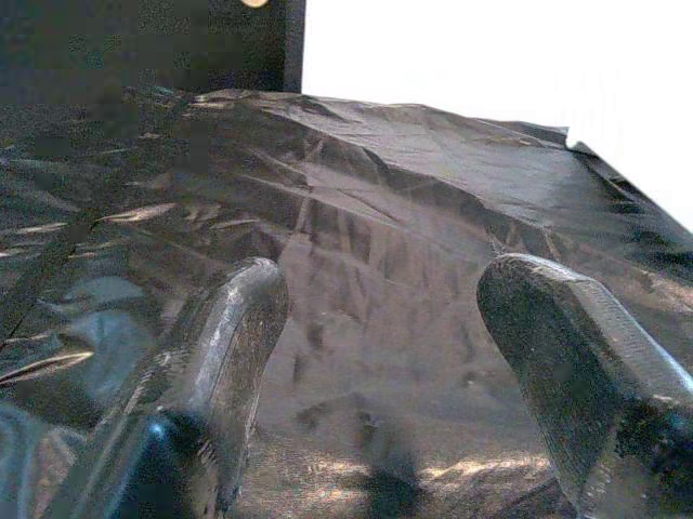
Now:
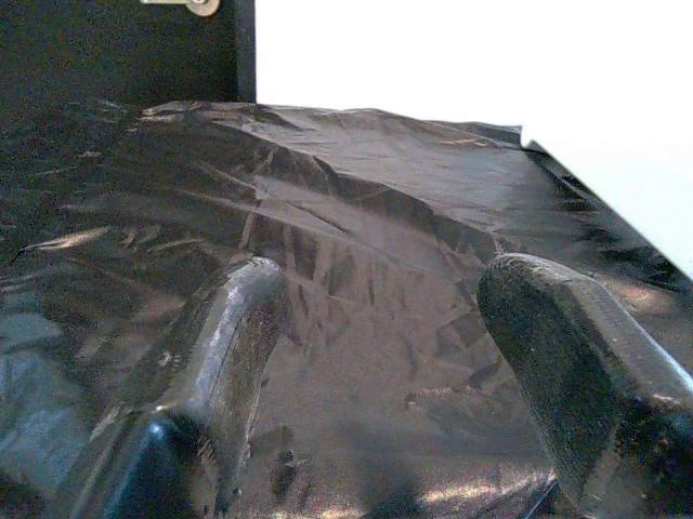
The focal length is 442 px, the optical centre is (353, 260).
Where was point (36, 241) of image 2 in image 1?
[109, 213]
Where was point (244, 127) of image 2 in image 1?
[292, 116]
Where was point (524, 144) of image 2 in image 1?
[570, 145]
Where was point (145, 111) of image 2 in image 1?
[197, 98]
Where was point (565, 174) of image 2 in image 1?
[614, 176]
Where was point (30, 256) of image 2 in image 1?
[105, 227]
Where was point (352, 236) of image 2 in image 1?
[403, 224]
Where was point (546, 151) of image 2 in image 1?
[594, 153]
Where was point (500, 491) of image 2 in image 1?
hidden
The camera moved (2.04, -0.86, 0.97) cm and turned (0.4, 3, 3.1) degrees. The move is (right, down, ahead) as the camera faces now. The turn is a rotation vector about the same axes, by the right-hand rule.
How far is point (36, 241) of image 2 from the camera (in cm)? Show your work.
In image 1: (109, 213)
Lens distortion: small
With the camera's turn undone = (109, 213) rotated by (-0.4, -3, -3.1) degrees = (76, 229)
Shift in x = 76 - 36 = 40 px
Pixels from centre = 76 - 353 = -277 px
Depth = (focal length × move right - pixels from centre × move ahead) / shift = (442 × 2.04 - (-277) × 0.97) / 40 = (901.68 - (-268.69)) / 40 = 1170.37 / 40 = 29.3 cm
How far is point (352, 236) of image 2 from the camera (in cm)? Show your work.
In image 1: (403, 224)
Lens distortion: small
With the camera's turn undone = (403, 224) rotated by (-0.4, -3, -3.1) degrees = (378, 225)
Shift in x = 378 - 352 = 26 px
Pixels from centre = 378 - 353 = 25 px
Depth = (focal length × move right - pixels from centre × move ahead) / shift = (442 × 2.04 - 25 × 0.97) / 26 = (901.68 - 24.25) / 26 = 877.43 / 26 = 33.7 cm
